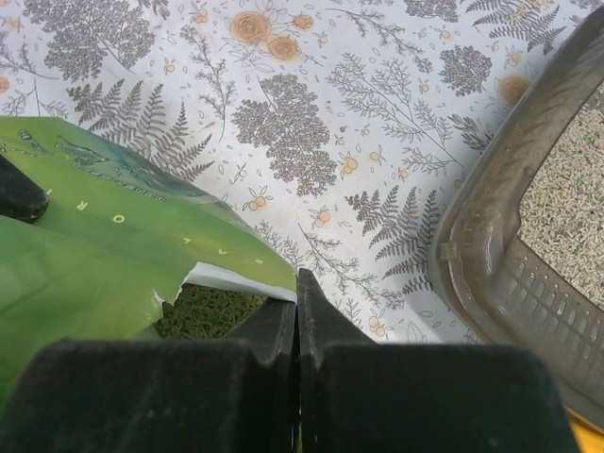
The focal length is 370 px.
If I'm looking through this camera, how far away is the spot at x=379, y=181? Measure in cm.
~35.9 centimeters
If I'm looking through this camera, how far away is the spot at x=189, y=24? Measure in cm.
~37.8 centimeters
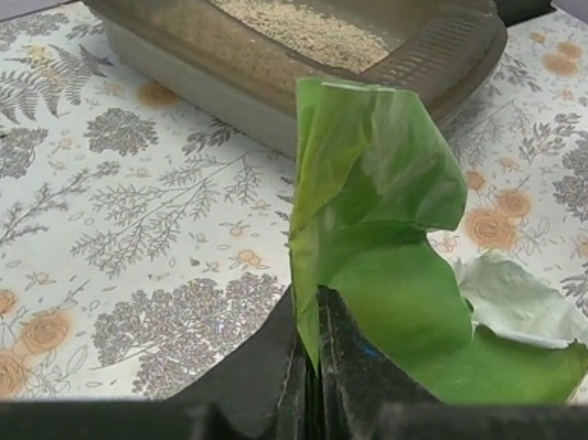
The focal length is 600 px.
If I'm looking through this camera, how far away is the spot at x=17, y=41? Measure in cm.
~58.7 centimeters
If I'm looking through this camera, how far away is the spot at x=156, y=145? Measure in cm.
~50.6 centimeters
